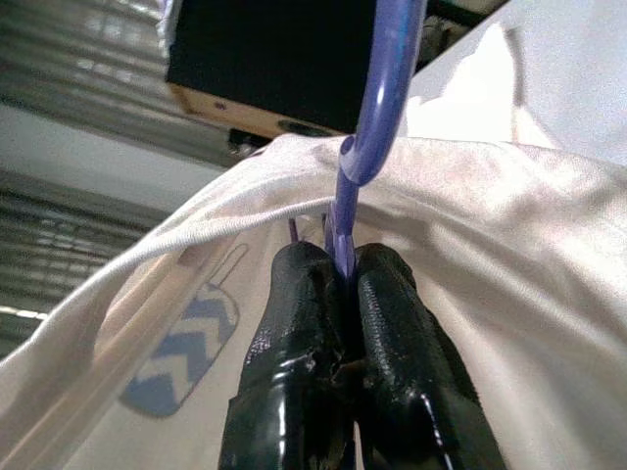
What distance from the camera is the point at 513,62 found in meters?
0.33

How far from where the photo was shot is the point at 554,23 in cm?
29.6

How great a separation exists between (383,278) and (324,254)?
1.7 centimetres

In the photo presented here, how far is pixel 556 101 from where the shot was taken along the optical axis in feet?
0.89

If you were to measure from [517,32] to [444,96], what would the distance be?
0.307 ft

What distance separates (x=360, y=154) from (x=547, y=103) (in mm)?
277

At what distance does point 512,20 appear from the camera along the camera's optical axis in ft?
1.14

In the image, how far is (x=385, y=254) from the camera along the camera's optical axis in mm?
84

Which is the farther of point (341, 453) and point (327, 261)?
point (327, 261)

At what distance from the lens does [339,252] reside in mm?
82

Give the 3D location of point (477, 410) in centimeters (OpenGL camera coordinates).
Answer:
(2.4, -2.6, -5.8)

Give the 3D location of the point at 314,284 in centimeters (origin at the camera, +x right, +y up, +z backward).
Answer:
(0.0, -0.9, -7.4)

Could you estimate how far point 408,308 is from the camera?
6.7 centimetres

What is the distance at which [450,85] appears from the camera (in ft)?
1.36

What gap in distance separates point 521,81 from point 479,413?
0.33m

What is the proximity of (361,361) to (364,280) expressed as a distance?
0.01 metres

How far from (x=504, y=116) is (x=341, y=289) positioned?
0.28m

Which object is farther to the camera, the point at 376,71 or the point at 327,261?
the point at 327,261

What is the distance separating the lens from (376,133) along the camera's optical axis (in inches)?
2.45

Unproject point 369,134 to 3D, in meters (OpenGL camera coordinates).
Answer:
(0.009, 0.015, -0.063)
